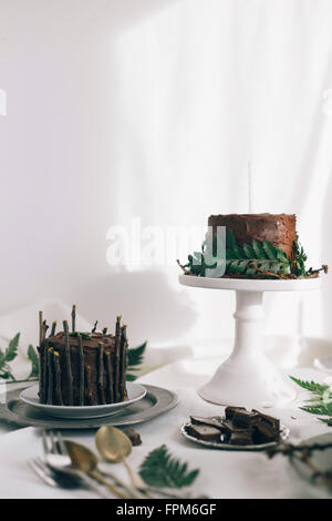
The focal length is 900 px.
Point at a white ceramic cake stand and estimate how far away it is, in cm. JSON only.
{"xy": [249, 345], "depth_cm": 167.6}
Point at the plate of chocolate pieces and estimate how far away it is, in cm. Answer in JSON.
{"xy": [236, 430], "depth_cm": 131.4}
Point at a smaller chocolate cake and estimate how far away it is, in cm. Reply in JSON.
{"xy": [82, 365], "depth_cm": 139.5}
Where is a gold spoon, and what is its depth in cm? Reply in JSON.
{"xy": [89, 465], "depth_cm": 120.4}
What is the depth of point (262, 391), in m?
1.614
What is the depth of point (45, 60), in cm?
217.5
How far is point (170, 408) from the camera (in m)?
1.437
